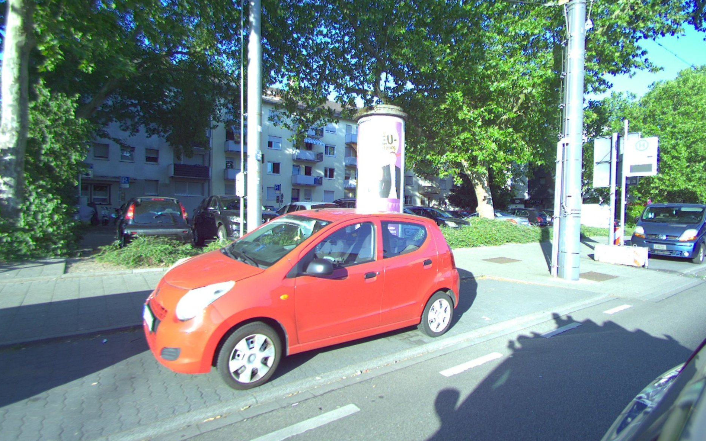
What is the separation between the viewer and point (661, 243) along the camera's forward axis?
12369mm

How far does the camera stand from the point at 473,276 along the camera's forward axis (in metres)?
8.00

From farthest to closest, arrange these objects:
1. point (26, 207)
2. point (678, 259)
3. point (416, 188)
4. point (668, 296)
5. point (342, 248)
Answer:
point (416, 188)
point (678, 259)
point (26, 207)
point (668, 296)
point (342, 248)

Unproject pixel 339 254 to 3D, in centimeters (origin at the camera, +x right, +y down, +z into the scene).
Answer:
(-17, 41, 457)

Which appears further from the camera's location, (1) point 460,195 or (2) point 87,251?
(1) point 460,195

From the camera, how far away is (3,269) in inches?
243

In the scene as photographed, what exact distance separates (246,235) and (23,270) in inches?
183

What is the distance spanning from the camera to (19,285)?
215 inches

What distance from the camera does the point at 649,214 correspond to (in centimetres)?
1341

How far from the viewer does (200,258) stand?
11.8 ft

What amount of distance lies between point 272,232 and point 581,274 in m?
7.68

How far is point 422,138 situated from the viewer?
49.6 ft

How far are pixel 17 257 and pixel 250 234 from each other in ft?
19.3

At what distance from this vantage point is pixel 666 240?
12394mm

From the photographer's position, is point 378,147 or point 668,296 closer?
point 668,296

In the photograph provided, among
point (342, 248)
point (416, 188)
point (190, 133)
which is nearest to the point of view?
point (342, 248)

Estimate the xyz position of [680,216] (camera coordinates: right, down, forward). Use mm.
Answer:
(11020, -137, 12574)

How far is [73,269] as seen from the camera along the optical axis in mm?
6493

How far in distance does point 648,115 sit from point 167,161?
47730mm

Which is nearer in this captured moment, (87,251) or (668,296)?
(668,296)

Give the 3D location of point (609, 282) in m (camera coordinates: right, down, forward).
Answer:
(5.48, 1.27, 7.97)

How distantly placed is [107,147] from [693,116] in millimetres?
50411

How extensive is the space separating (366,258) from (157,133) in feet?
103
